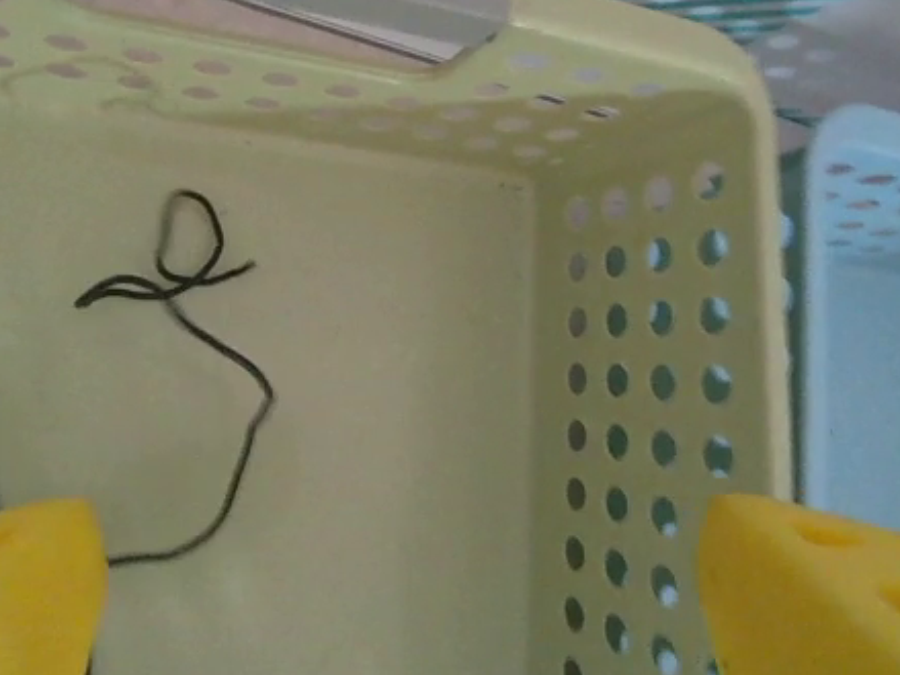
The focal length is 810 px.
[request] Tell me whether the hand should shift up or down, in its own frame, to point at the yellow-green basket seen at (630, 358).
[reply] down
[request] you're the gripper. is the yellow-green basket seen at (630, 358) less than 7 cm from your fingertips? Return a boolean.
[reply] false
